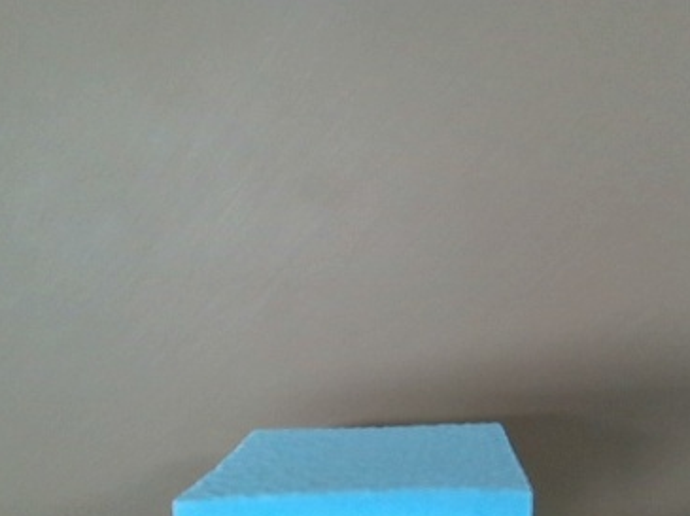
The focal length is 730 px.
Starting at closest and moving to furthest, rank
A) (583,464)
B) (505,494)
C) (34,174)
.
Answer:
(505,494) < (583,464) < (34,174)

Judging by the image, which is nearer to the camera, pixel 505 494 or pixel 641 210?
pixel 505 494

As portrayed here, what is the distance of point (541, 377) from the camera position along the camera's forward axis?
210 millimetres

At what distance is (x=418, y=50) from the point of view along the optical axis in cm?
21.9

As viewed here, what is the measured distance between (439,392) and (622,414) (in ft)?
0.181

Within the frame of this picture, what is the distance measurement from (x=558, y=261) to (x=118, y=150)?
0.438 feet

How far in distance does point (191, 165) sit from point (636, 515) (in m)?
0.168

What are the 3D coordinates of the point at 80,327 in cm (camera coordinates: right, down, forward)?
(-7.8, 2.1, 22.5)

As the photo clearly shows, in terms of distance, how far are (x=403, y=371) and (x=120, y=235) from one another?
0.304ft

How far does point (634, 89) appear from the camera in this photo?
212mm

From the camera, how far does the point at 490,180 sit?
21.5cm

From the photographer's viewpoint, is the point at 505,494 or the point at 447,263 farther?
the point at 447,263

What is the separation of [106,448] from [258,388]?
49 millimetres

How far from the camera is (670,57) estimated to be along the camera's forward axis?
212mm

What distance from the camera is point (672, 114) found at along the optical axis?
211 millimetres

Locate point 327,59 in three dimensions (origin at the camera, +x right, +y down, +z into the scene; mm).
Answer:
(-4, -57, 222)

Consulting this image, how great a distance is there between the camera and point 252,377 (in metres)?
0.219

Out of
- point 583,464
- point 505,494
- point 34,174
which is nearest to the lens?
point 505,494

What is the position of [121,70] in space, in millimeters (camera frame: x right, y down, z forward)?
(-64, -54, 227)

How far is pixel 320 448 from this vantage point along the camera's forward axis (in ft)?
0.490

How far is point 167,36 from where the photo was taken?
0.227m

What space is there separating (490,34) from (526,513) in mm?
148

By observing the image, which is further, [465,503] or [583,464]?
[583,464]
